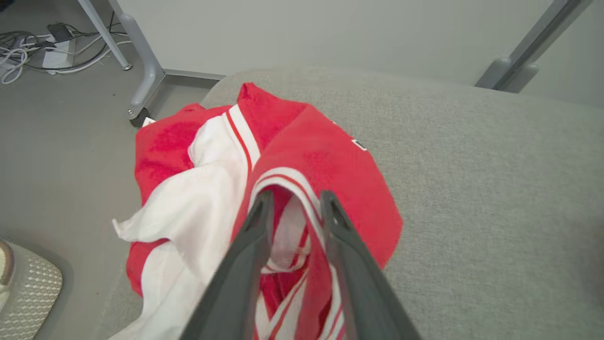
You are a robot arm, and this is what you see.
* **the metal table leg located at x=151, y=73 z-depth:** 70.6 cm
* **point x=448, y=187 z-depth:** 20.7 cm
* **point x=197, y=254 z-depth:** 13.7 cm
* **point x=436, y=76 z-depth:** 60.6 cm
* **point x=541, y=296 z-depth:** 16.0 cm
